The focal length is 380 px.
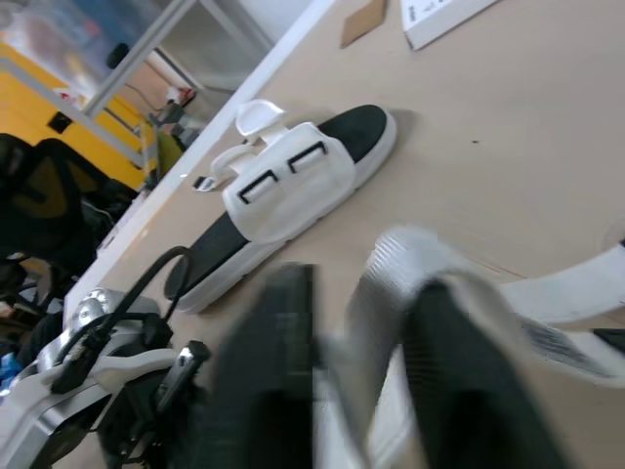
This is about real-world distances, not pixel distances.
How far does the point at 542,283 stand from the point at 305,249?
0.171 metres

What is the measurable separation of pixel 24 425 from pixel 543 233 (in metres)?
0.254

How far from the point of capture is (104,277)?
0.599m

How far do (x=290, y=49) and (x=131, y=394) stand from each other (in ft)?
1.986

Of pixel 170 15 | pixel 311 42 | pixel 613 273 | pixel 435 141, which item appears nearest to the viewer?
pixel 613 273

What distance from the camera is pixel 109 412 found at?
8.30 inches

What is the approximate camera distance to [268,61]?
71.1 centimetres

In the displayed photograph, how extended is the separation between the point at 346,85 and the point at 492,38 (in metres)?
0.164

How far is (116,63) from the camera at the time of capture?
3.473 feet

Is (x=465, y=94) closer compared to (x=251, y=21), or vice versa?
(x=465, y=94)

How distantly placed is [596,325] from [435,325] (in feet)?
0.393

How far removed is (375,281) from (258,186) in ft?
0.656

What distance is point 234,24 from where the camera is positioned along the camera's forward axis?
3.532ft

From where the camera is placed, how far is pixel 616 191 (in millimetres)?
169

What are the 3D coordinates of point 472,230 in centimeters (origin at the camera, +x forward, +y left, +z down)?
(20.7, -8.9, -0.3)

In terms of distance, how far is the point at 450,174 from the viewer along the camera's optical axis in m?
0.243

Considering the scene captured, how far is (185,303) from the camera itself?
0.336 metres

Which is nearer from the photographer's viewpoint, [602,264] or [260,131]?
[602,264]

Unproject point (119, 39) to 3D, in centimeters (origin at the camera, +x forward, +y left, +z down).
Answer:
(107.9, 54.9, -56.2)

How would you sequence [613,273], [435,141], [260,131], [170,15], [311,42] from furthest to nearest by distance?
1. [170,15]
2. [311,42]
3. [260,131]
4. [435,141]
5. [613,273]

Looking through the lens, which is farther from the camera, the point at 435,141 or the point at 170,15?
the point at 170,15

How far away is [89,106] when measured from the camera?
39.45 inches

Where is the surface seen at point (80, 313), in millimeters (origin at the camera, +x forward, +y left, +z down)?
(258, 158, 53)
